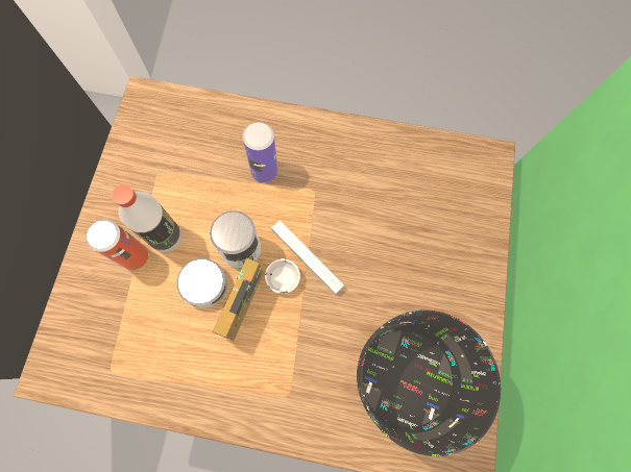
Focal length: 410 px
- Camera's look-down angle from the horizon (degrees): 72 degrees
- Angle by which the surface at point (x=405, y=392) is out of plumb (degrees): 90 degrees
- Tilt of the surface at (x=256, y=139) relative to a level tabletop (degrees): 0 degrees
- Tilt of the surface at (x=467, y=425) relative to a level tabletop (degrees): 85 degrees
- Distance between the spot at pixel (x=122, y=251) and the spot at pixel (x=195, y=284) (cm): 13.0 centimetres
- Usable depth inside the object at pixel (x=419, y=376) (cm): 13.2 centimetres
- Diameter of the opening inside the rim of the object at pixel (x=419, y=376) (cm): 19.0 centimetres
